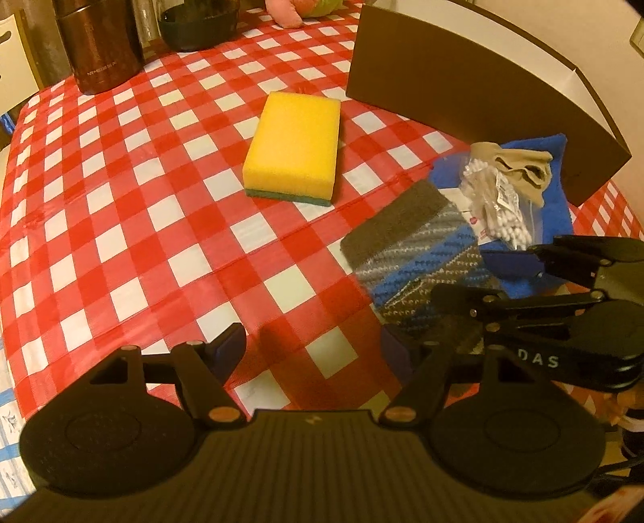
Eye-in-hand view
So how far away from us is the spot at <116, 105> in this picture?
279 millimetres

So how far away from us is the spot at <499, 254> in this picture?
189 millimetres

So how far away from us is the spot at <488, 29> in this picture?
310 millimetres

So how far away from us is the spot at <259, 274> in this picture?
210 millimetres

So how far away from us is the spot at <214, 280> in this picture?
205 millimetres

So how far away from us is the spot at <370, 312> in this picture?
206 millimetres

